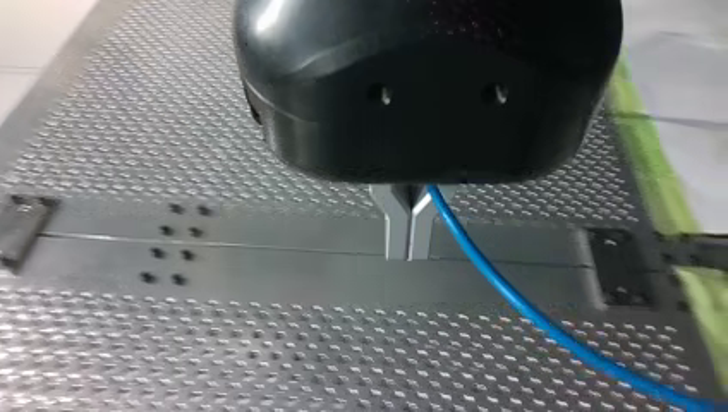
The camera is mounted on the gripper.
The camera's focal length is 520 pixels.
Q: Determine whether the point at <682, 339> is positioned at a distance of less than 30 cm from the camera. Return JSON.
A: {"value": false}
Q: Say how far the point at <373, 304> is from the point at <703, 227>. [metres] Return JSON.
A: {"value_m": 0.388}
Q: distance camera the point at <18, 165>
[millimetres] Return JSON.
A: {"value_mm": 604}
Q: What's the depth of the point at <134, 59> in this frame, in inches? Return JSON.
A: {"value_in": 29.6}
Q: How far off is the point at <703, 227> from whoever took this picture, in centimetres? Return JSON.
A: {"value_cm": 58.8}
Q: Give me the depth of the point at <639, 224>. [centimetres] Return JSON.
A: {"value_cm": 58.5}
